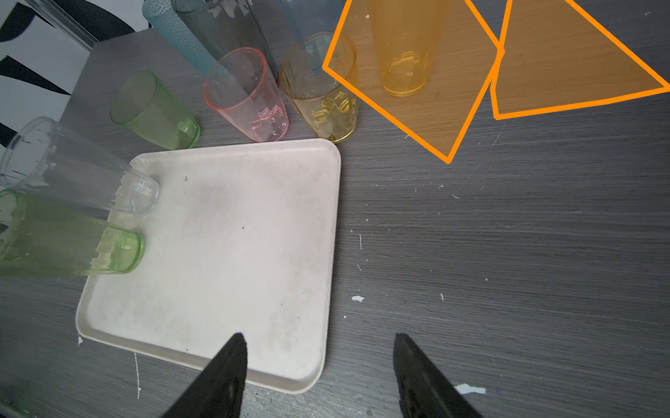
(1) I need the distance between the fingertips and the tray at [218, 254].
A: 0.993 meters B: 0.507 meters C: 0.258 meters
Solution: C
